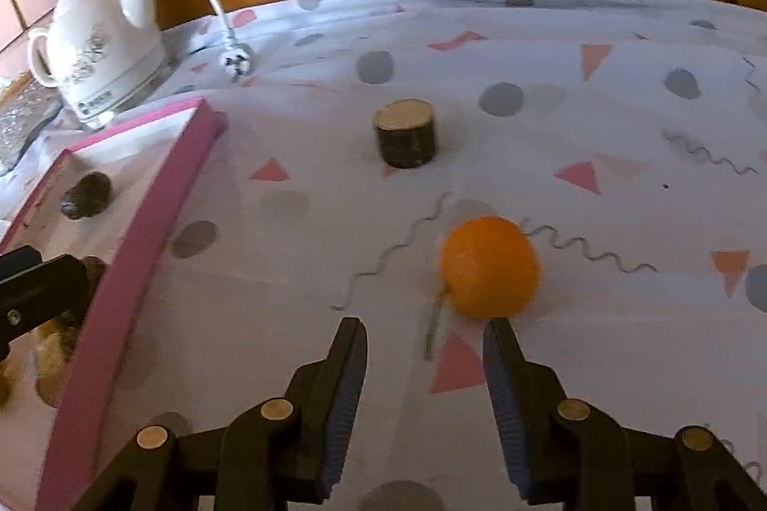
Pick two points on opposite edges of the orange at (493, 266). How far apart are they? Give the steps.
True span ≈ 3.5 cm
Edges: (444, 282), (535, 253)
Apparent span = √((535 - 444)² + (282 - 253)²) = 96 px
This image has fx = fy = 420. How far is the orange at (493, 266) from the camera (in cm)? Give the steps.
Distance from the camera = focal length · true span / apparent span = 420 · 3.5 / 96 = 15.3 cm
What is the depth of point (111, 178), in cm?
27.7
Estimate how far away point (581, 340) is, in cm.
15.2
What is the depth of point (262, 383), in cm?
15.2
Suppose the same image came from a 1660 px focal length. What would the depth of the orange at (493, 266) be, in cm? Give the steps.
Distance from the camera = focal length · true span / apparent span = 1660 · 3.5 / 96 = 60.5 cm
